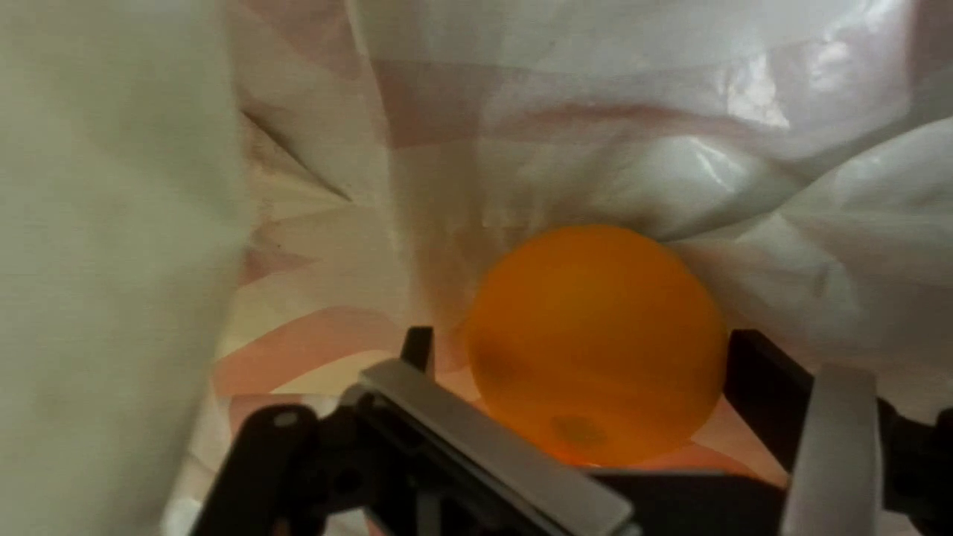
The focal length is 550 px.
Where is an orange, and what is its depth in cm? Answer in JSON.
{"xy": [597, 333], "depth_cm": 14.6}
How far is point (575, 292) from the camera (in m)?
0.149
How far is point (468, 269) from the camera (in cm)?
18.5
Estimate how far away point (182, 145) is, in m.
0.173
